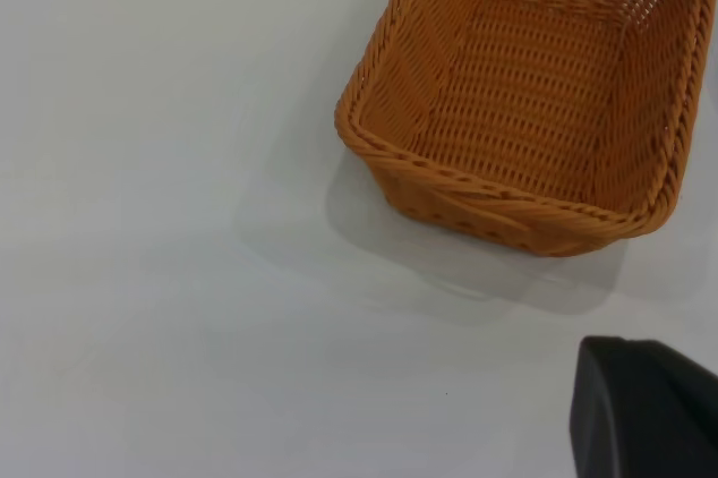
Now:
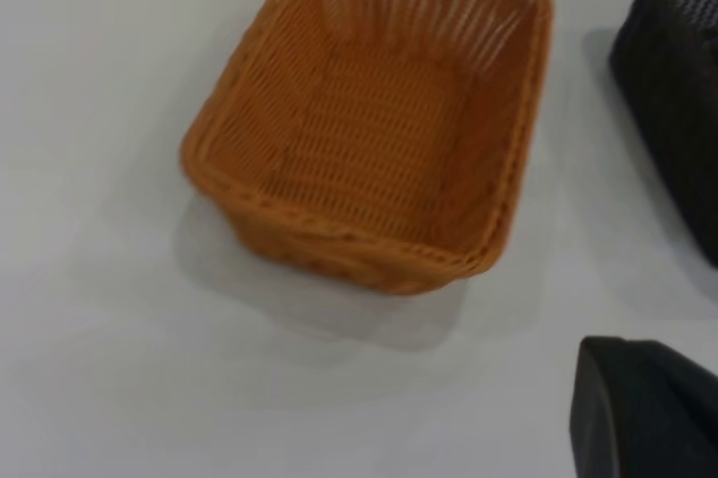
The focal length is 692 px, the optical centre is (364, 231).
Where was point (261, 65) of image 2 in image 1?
[409, 26]
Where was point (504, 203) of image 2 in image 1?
[672, 158]
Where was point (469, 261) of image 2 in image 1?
[635, 220]
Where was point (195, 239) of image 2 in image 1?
[345, 202]
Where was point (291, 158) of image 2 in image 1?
[437, 120]
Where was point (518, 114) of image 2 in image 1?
[684, 64]
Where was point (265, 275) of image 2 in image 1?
[414, 237]
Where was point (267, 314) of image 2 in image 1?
[417, 274]
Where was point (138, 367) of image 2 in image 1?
[298, 322]
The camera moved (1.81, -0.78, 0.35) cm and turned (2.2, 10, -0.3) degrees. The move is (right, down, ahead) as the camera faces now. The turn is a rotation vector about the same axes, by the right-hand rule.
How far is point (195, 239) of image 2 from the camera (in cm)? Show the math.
Same point in image 1: (345, 202)
Lens distortion: small
Without the rotation = (345, 202) rotated by (-2.2, -10, 0.3) degrees = (222, 228)
Parallax in x = 222 - 195 = 27 px
Pixels from centre = 222 - 364 = -142 px
Depth = (focal length · move right - pixels from centre · move ahead) / parallax = (692 · 1.81 - (-142) · 0.35) / 27 = (1252.52 - (-49.7)) / 27 = 1302.22 / 27 = 48.2 cm
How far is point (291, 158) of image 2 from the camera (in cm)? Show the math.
Same point in image 1: (437, 120)
Lens distortion: small
Without the rotation = (437, 120) rotated by (-2.2, -10, 0.3) degrees = (316, 148)
Parallax in x = 316 - 291 = 25 px
Pixels from centre = 316 - 364 = -48 px
Depth = (focal length · move right - pixels from centre · move ahead) / parallax = (692 · 1.81 - (-48) · 0.35) / 25 = (1252.52 - (-16.8)) / 25 = 1269.32 / 25 = 50.8 cm
